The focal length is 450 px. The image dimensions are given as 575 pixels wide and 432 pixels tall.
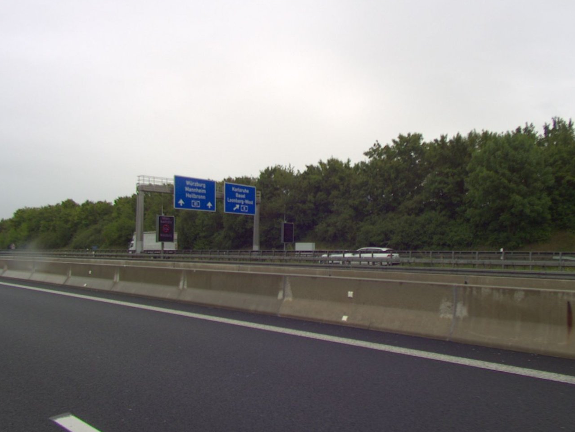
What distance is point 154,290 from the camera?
12.0 meters

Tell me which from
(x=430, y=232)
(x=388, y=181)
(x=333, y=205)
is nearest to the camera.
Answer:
(x=430, y=232)

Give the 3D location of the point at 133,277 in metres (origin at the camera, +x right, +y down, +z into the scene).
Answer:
(-4.39, 1.71, 12.91)

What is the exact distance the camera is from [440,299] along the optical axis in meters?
6.66

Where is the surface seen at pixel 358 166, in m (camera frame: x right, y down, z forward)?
(8.75, -5.92, 55.44)

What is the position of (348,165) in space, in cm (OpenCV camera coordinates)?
(831, -669, 6137)

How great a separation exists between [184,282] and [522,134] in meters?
45.3

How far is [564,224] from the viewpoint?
39737 mm

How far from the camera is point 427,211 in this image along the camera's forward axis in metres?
47.1

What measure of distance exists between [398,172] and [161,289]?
1684 inches

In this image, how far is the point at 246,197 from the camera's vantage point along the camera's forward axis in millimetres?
55640

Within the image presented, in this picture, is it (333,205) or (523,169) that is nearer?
(523,169)

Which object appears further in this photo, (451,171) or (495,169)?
(451,171)

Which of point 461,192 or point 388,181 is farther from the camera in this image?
point 388,181

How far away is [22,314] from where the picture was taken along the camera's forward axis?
972 centimetres

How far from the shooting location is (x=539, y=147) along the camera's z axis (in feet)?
135

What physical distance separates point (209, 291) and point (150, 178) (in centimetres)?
3861

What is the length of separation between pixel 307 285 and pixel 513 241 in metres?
36.8

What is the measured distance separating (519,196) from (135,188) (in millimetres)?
36713

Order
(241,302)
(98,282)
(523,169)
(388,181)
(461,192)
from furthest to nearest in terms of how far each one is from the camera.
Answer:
(388,181)
(461,192)
(523,169)
(98,282)
(241,302)

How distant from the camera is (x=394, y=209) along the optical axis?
5322cm

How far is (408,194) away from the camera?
51.6 m

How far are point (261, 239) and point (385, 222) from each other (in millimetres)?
18396
